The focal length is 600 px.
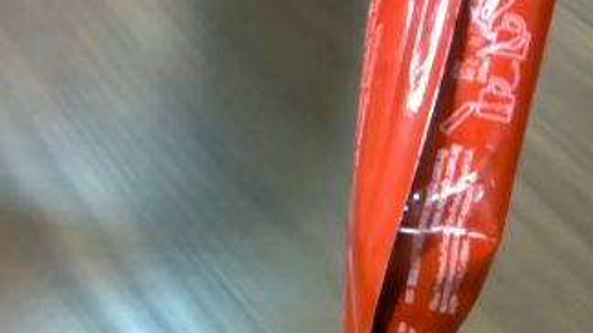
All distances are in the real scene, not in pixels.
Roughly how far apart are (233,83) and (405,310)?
0.229m

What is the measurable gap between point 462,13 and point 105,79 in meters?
0.275

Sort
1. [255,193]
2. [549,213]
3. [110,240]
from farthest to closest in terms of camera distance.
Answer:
[110,240] > [255,193] > [549,213]

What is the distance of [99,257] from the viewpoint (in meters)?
0.300

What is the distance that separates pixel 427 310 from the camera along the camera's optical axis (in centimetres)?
6.9

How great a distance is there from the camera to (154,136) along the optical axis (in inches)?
11.81

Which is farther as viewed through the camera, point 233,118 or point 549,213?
point 233,118

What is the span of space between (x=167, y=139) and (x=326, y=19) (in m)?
0.095

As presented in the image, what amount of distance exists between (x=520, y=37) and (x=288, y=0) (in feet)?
0.741

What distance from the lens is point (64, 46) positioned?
0.333 metres

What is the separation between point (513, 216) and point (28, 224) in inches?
9.53

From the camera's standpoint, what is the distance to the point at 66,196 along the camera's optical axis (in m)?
0.315

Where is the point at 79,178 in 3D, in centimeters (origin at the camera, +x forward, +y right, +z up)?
(31.4, -10.7, -0.7)

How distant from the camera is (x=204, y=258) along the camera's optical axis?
27.7 cm

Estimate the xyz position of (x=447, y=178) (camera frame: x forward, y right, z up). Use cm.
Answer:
(6.9, 1.8, -0.1)

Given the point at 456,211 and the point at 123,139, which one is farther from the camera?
the point at 123,139

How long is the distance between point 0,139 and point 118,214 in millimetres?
88

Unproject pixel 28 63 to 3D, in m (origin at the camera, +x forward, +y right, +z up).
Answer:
(0.341, -0.141, 0.054)

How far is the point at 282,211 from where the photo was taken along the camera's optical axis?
0.266 metres

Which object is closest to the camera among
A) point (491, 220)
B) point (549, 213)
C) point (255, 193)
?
point (491, 220)

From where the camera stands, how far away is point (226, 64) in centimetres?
29.1

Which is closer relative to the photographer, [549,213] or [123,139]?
[549,213]

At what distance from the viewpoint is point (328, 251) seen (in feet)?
0.830
